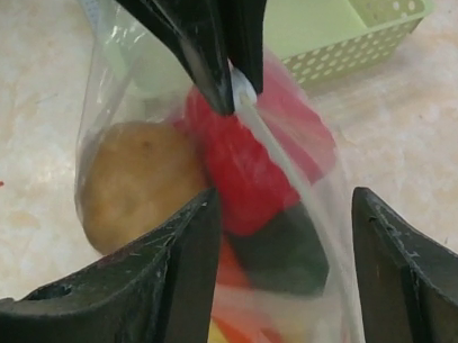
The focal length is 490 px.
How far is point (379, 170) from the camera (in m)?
0.46
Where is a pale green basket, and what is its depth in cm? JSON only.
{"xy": [343, 16], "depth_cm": 53.8}
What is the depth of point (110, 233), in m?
0.22
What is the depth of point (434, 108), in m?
0.51
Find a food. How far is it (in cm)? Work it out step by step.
Pixel: (145, 179)
Opposite edges: (81, 207), (191, 143)
Size in pixels = sqrt((191 - 81)^2 + (207 - 143)^2) = 127 px
Real size ≈ 5.9 cm
Distance = focal length * real size / size in pixels = 490 * 5.9 / 127 = 22.8 cm
